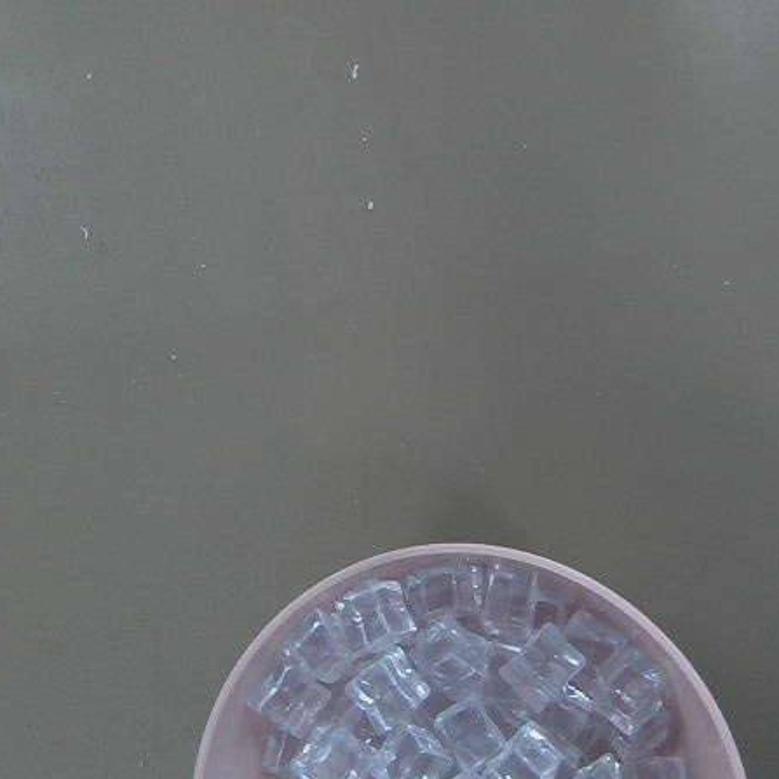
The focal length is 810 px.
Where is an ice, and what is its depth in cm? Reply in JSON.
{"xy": [548, 663], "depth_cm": 31.7}
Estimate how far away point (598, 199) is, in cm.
39.0
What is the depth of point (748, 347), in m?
0.375
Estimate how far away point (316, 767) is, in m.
0.320
